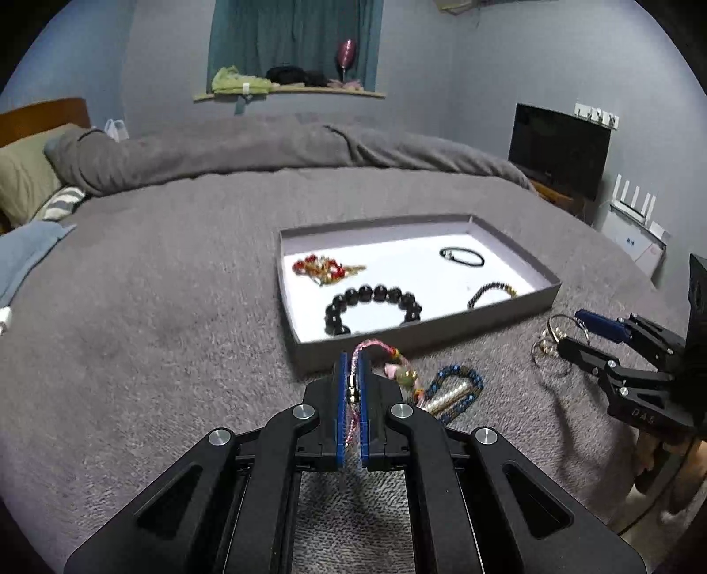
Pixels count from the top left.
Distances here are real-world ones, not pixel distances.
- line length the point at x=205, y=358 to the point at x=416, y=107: 106 inches
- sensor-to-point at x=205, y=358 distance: 8 inches
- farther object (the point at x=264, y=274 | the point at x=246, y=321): the point at x=264, y=274
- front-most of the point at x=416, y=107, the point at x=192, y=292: the point at x=192, y=292
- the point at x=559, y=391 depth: 7 inches
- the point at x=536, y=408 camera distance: 6 inches
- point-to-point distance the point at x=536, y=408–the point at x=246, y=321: 10 inches
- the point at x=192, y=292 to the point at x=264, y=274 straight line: 3 inches
